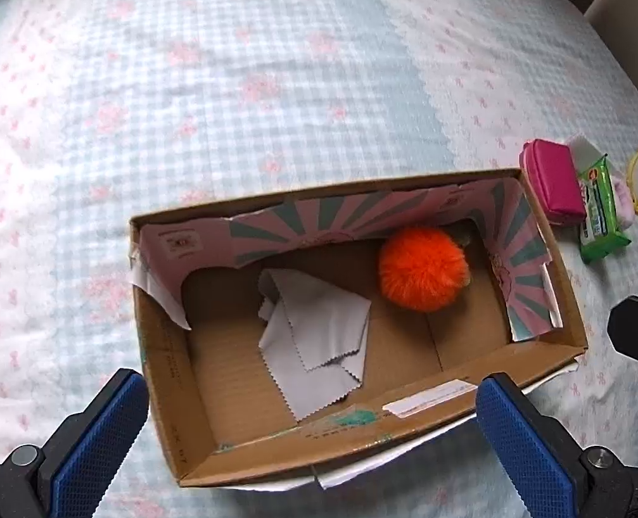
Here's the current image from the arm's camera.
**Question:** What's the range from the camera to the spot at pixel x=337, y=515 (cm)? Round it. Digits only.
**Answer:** 28

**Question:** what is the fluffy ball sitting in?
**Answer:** an open cardboard box

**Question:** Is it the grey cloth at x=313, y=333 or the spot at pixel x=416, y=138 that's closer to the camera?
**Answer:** grey cloth at x=313, y=333

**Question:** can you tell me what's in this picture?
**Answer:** a gripper is over an open cardboard box holding a grey cloth and a fluffy orange pom-pom, on a patterned fabric with a few small items off to the right.

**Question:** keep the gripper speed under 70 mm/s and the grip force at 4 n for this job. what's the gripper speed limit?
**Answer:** 70 mm/s

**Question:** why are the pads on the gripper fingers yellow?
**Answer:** they aren't yellow, the pads are blue.

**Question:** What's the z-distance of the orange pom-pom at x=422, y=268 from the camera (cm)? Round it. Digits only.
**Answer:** 30

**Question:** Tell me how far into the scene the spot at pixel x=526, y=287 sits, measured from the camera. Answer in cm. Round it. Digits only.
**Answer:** 32

